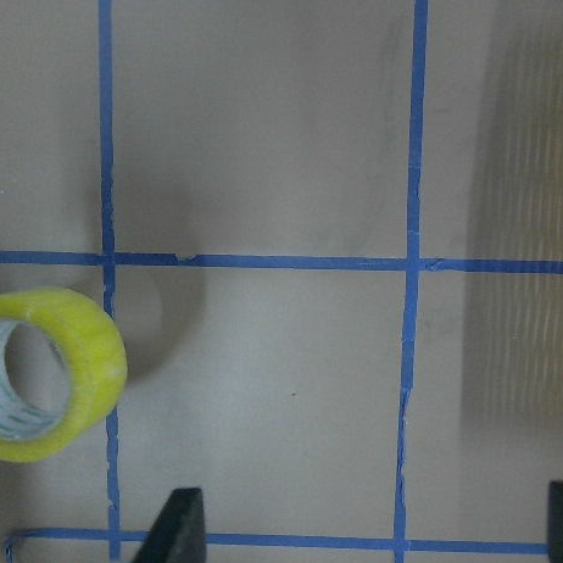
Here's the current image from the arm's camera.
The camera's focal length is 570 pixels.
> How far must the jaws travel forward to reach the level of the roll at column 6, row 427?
For the fingertips to be even with the roll, the arm must advance 20.2 cm.
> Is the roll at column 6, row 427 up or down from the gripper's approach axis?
In gripper coordinates, pointing straight at the roll at column 6, row 427 requires the gripper to move down.
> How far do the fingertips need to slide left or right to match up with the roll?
The left-right offset of the roll with respect to the end effector is 22.6 cm left.
